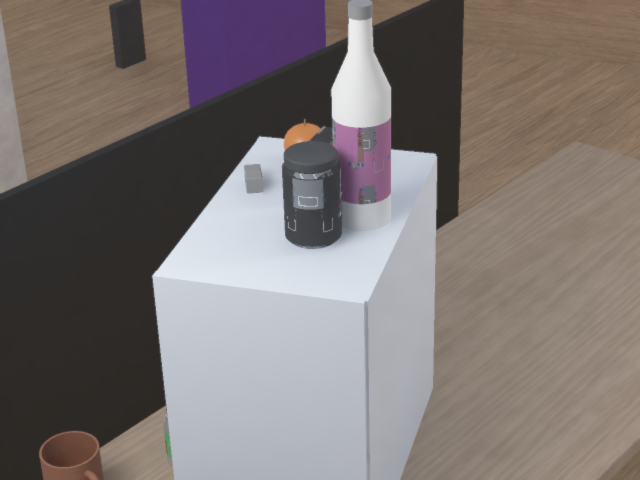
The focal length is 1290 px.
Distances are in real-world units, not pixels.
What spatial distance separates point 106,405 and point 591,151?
119.6cm

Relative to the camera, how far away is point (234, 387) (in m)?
1.677

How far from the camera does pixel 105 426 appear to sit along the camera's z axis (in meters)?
2.476

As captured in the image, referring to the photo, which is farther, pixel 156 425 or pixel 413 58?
pixel 413 58

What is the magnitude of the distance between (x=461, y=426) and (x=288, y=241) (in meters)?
0.509

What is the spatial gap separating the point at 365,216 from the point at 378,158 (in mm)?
84

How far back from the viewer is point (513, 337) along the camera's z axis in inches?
87.83

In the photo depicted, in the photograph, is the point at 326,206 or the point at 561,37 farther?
the point at 561,37

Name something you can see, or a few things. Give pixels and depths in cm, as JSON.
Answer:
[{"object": "jar", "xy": [312, 194], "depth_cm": 162.9}, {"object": "block", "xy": [253, 178], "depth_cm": 180.4}]

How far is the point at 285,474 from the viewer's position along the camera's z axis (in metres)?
1.725

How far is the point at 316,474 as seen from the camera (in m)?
1.710

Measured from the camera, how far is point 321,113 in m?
2.693

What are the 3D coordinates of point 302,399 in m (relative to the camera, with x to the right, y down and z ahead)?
(-0.022, 0.204, 1.654)

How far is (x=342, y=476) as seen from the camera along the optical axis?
169.9 cm

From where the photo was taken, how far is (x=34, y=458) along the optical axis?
2.354m

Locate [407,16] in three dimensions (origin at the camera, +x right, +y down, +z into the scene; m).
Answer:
(0.191, -0.487, 2.821)

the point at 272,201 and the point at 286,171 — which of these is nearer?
the point at 286,171

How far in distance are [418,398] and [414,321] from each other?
6.53 inches
